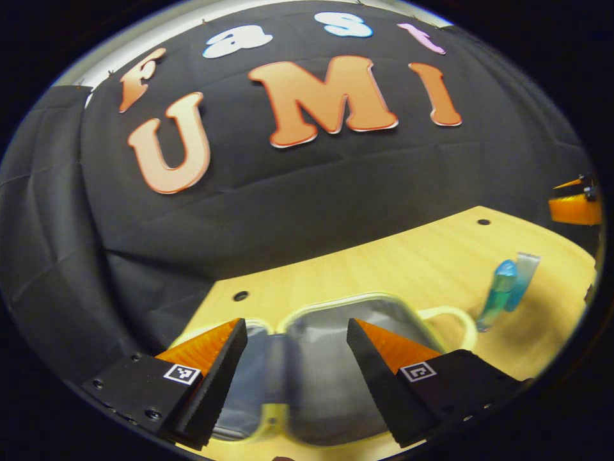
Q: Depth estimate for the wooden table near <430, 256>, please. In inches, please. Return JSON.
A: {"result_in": 19.5}
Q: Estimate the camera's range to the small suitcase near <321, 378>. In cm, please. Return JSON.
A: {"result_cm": 23.9}
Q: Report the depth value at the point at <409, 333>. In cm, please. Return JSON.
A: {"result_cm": 27.4}
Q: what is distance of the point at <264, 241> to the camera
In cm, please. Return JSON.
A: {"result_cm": 63.0}
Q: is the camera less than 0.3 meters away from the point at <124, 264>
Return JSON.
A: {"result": false}
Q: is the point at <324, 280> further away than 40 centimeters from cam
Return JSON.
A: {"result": true}
